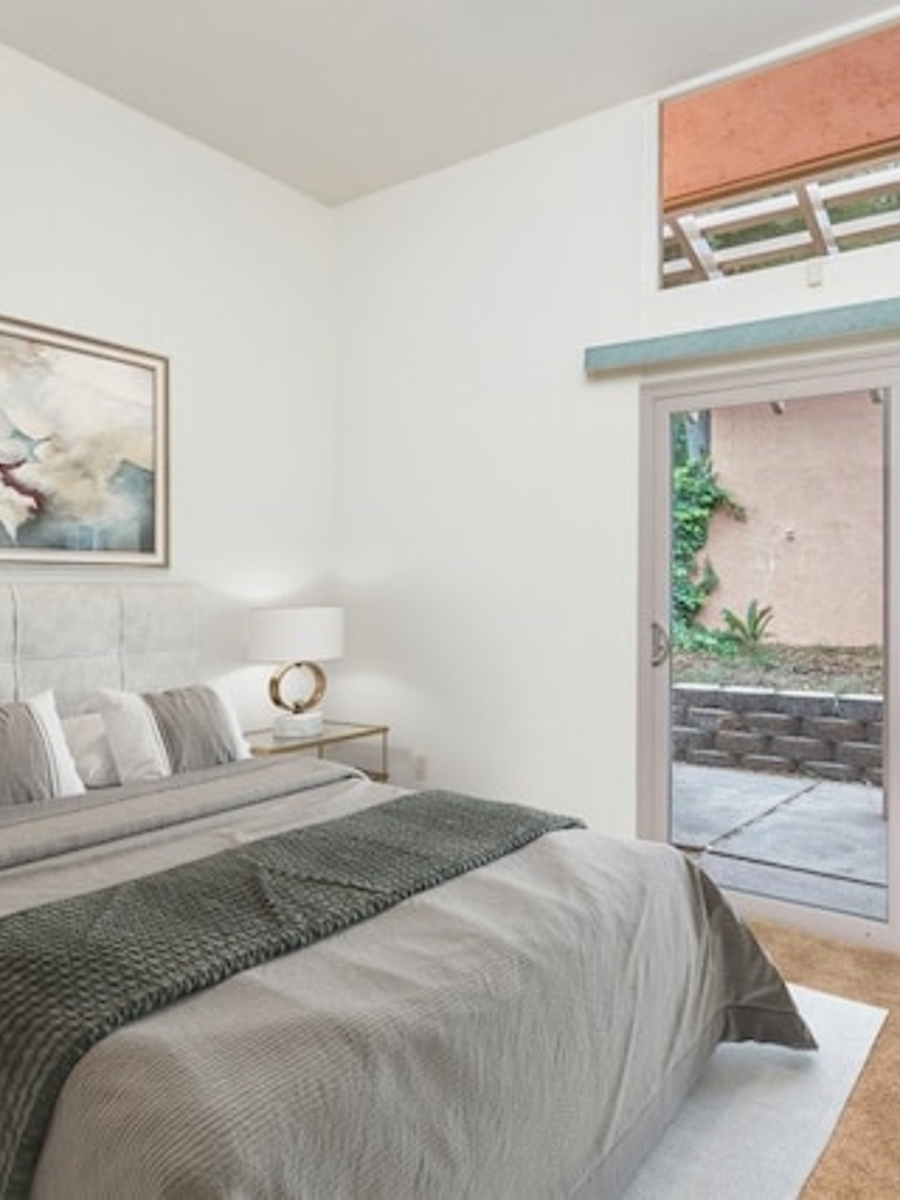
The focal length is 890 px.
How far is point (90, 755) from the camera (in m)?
2.934
